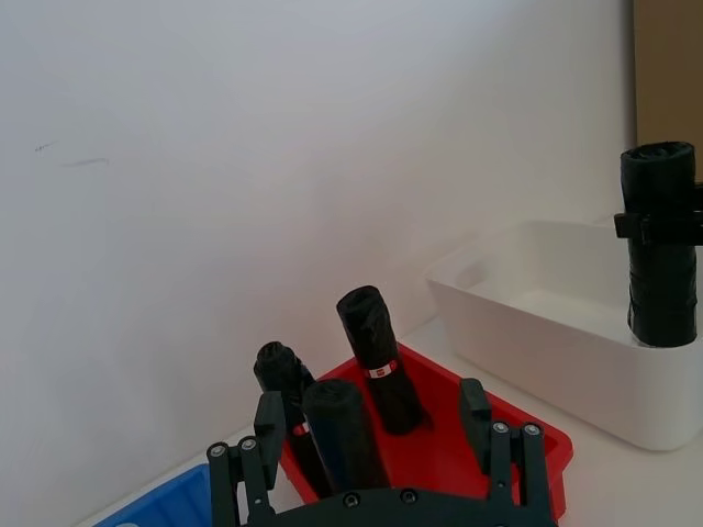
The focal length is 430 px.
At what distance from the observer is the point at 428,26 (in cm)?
56.5

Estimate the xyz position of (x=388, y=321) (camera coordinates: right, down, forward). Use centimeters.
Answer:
(3.3, 6.0, 41.1)

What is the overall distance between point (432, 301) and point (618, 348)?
0.331 m

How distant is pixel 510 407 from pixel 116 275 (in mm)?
391

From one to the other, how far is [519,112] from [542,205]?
0.163m

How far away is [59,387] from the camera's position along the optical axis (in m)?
0.424

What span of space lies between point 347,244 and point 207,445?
0.973ft

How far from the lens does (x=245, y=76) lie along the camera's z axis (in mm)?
467

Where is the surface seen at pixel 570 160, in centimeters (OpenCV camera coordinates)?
(37.6, -16.8, 74.6)

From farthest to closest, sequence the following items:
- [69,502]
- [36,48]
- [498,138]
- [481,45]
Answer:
[498,138] > [481,45] > [69,502] > [36,48]

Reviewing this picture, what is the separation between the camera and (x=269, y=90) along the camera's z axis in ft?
1.580

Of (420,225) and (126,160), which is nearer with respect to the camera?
(126,160)

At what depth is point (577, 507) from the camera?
1.094 feet

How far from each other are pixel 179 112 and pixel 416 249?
13.73 inches

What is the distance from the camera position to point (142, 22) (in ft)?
1.353

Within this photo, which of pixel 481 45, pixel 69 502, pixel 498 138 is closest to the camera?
pixel 69 502

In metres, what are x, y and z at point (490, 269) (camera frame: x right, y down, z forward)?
(0.189, 0.016, 0.598)

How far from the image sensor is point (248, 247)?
1.635 feet

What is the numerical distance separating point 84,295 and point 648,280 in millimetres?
497

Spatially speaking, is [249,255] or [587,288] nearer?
[249,255]

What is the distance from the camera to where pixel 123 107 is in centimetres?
41.6

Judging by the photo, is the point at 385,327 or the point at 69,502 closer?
the point at 385,327

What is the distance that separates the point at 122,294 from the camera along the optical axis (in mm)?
441
